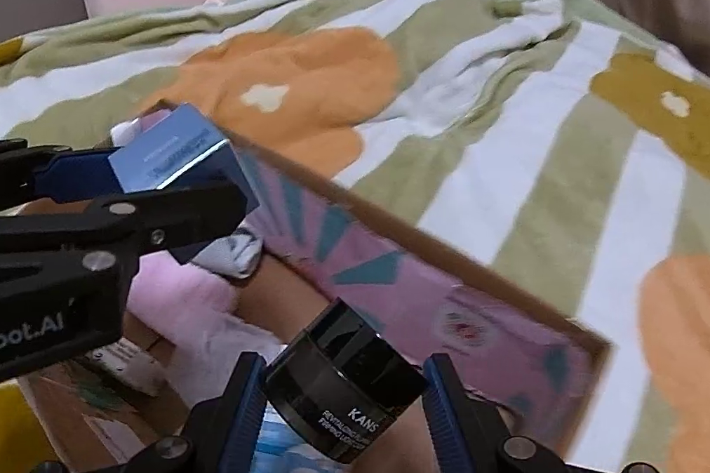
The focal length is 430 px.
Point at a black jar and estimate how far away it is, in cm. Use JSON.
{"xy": [349, 385], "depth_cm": 9.9}
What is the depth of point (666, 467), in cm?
18.6
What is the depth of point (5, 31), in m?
0.447
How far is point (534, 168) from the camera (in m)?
0.357
